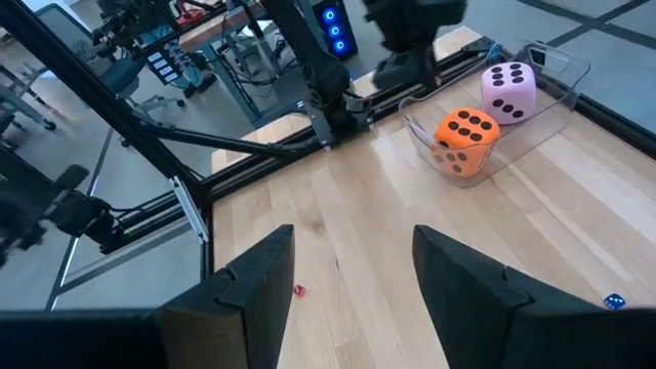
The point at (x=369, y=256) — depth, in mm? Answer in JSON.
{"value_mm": 536}
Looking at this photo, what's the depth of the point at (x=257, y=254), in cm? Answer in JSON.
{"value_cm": 8.2}
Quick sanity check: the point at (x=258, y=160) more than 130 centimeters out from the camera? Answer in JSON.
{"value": false}
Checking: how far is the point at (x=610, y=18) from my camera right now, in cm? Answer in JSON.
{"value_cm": 188.9}
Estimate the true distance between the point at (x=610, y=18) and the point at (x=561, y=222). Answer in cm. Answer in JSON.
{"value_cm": 217.1}
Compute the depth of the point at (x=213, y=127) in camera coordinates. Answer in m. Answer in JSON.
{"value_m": 2.546}
